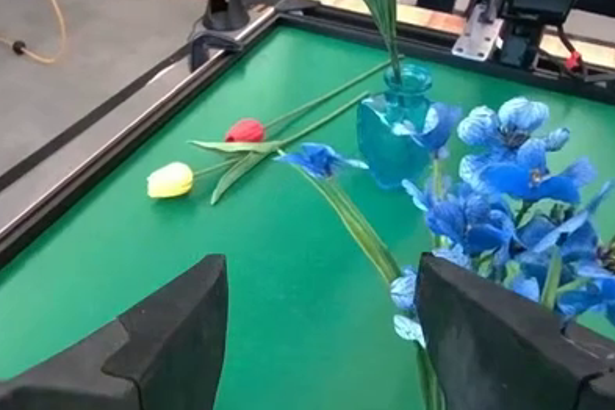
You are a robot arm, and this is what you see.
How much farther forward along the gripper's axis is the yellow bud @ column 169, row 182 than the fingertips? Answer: That'd be 39.3 centimetres.
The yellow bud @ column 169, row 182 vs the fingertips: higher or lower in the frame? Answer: The yellow bud @ column 169, row 182 is higher in the frame.
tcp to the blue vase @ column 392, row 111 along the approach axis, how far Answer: Approximately 38.8 centimetres.
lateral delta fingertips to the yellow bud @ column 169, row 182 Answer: 12.5 centimetres left, approximately.
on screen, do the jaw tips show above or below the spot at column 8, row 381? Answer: The jaw tips appear above the spot at column 8, row 381 in the frame.
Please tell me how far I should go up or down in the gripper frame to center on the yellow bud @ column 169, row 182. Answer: It's 11.6 centimetres down.
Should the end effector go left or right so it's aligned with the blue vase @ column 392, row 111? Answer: Right, I think.
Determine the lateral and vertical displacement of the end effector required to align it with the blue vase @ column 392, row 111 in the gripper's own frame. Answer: It's 9.6 centimetres right and 4.2 centimetres down.
